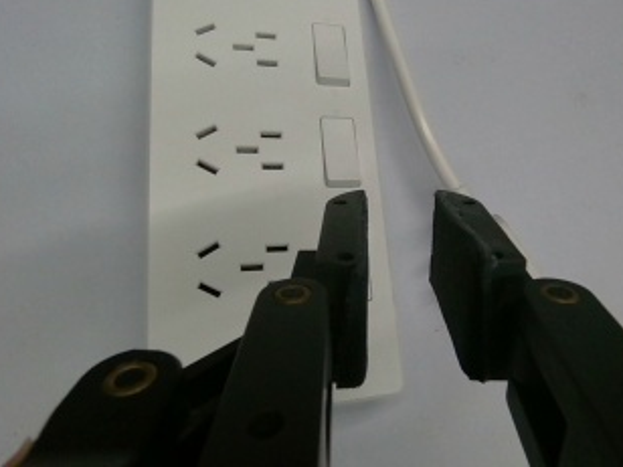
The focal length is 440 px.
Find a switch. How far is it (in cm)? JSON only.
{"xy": [340, 148], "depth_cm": 17.2}
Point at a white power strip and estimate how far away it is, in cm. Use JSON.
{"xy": [268, 174], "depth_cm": 16.2}
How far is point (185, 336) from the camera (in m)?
0.142
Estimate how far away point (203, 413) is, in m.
0.065
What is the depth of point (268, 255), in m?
0.155
